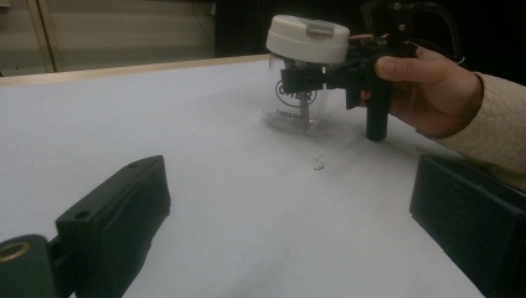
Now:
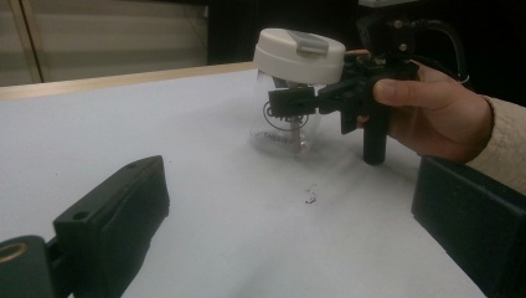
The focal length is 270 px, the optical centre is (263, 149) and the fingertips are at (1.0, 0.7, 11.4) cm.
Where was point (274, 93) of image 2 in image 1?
[286, 71]
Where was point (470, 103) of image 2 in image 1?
[463, 78]
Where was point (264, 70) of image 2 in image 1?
[276, 51]
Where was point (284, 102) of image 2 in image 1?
[295, 78]
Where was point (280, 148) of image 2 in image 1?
[291, 126]
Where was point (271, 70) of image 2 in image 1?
[282, 50]
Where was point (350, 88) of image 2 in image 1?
[354, 65]
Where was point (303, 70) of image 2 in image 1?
[311, 50]
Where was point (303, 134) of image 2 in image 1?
[311, 113]
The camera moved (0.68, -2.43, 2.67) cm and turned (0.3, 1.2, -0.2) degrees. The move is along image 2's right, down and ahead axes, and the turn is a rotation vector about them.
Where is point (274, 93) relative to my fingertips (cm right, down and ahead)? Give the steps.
Same point in image 1: (286, 71)
Lens distortion: small
Corrected for the turn = (286, 71) rotated by (-0.3, -1.2, 0.2) degrees = (281, 73)
Disparity in y = 73 - 93 = -20 px
Pixels from centre = 73 - 149 = -76 px
Depth = (focal length * move down - pixels from centre * move ahead) / disparity = (270 * (-2.43) - (-76) * 2.67) / (-20) = (-656.1 - (-202.92)) / (-20) = -453.18 / (-20) = 22.7 cm
Right of the camera = (x - centre x) * depth / focal length = (274 - 263) * 22.7 / 270 = 0.9 cm
Down from the camera = (y - centre y) * depth / focal length = (93 - 149) * 22.7 / 270 = -4.7 cm
Offset = (right, down, depth) - fingertips = (0.9, -4.7, 22.7) - (1.0, 0.7, 11.4) = (-0.1, -5.4, 11.3) cm
Between the fingers? no
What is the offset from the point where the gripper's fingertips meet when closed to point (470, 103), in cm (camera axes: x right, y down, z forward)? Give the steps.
Same point in image 1: (463, 78)
Lens distortion: small
Corrected for the turn = (463, 78) rotated by (-0.3, -1.2, 0.2) degrees = (454, 81)
Disparity in y = 81 - 103 = -22 px
Pixels from centre = 81 - 149 = -68 px
Depth = (focal length * move down - pixels from centre * move ahead) / disparity = (270 * (-2.43) - (-68) * 2.67) / (-22) = (-656.1 - (-181.56)) / (-22) = -474.54 / (-22) = 21.6 cm
Right of the camera ≈ 16.8 cm
Down from the camera ≈ -3.7 cm
Offset = (right, down, depth) - fingertips = (16.8, -3.7, 21.6) - (1.0, 0.7, 11.4) = (15.8, -4.4, 10.2) cm
Between the fingers? no
